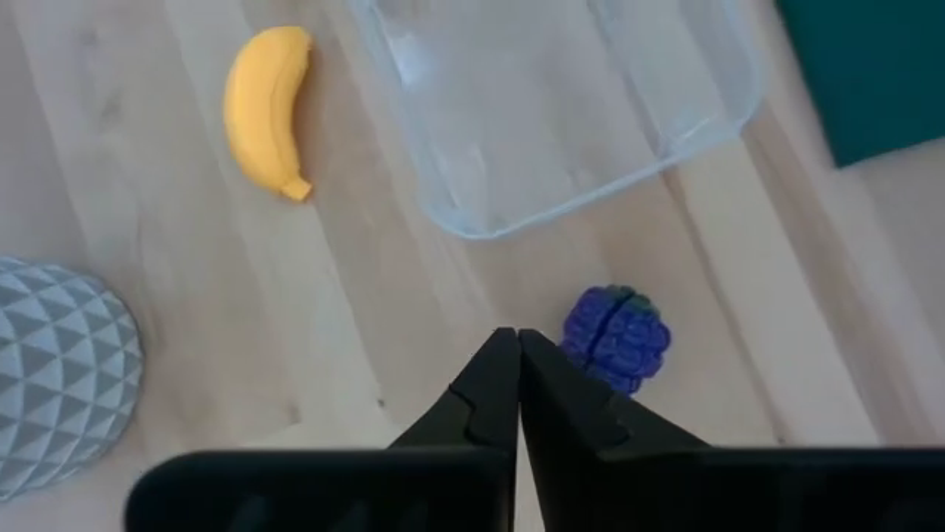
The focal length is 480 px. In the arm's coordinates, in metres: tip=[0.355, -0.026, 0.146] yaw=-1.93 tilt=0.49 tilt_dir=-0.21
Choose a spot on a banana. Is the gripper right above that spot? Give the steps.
Banana: pixel (270, 65)
Going straight down, the gripper lands at: (519, 342)
Offset right in the picture ≈ -0.128 m
Offset up in the picture ≈ 0.145 m
Picture right, in the arm's axes = (cos(yaw), sin(yaw)) = (cos(-1.93), sin(-1.93)) = (-0.352, -0.936)
Picture up, in the arm's axes = (-sin(yaw), cos(yaw)) = (0.936, -0.352)
Move = offset right · picture right + offset up · picture up = -0.128 · (-0.352, -0.936) + 0.145 · (0.936, -0.352) = (0.181, 0.069) m
Goal = tip + move = (0.355, -0.026) + (0.181, 0.069) = (0.536, 0.043) m
Length of the move = √(0.181² + 0.069²) = 0.194 m
Lined up (within 0.02 m)? 0.194 ≥ 0.02, so no
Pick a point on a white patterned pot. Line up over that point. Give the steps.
White patterned pot: pixel (70, 346)
Going straight down, the gripper lands at: (519, 342)
Offset right in the picture ≈ -0.215 m
Offset up in the picture ≈ -0.001 m
Picture right, in the arm's axes = (cos(yaw), sin(yaw)) = (cos(-1.93), sin(-1.93)) = (-0.352, -0.936)
Picture up, in the arm's axes = (-sin(yaw), cos(yaw)) = (0.936, -0.352)
Move = offset right · picture right + offset up · picture up = -0.215 · (-0.352, -0.936) + (-0.001) · (0.936, -0.352) = (0.075, 0.202) m
Goal = tip + move = (0.355, -0.026) + (0.075, 0.202) = (0.430, 0.176) m
Length of the move = √(0.075² + 0.202²) = 0.215 m
Lined up before moving (within 0.02 m)? 0.215 ≥ 0.02, so no
